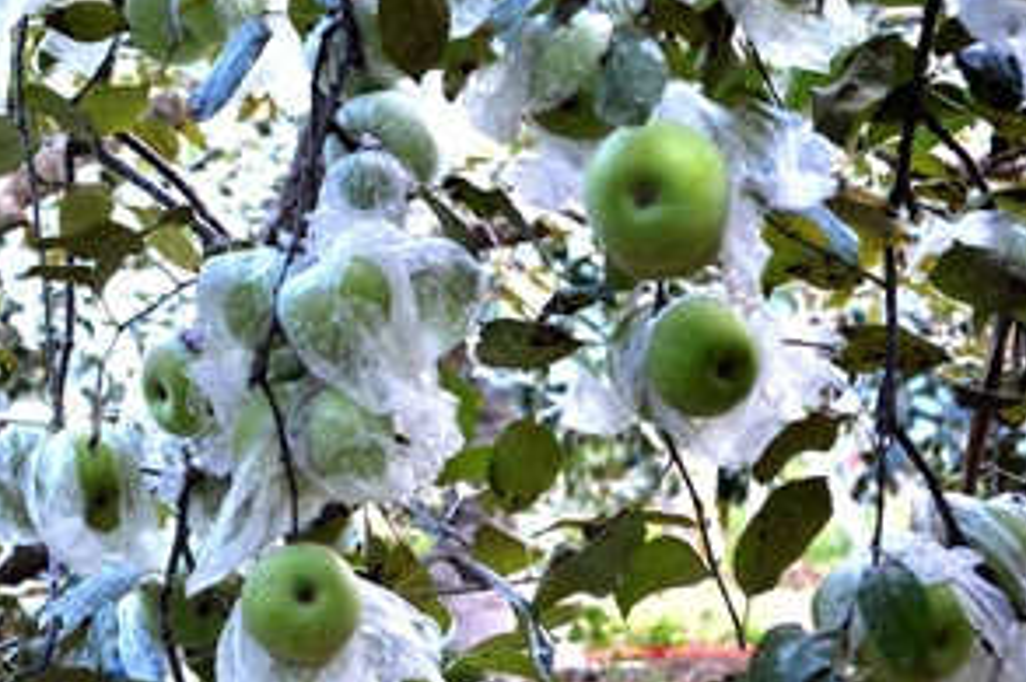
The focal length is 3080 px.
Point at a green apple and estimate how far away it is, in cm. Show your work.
Position in the image: (660, 201)
Edge pixels: (649, 124), (670, 278)
Size in the image = sqrt((670 - 649)**2 + (278 - 124)**2) = 155 px
Real size ~ 7.1 cm
Distance = focal length * real size / size in the image = 3080 * 7.1 / 155 = 141.1 cm
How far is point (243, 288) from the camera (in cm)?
153.8
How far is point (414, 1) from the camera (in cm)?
155.1
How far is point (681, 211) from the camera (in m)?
1.392
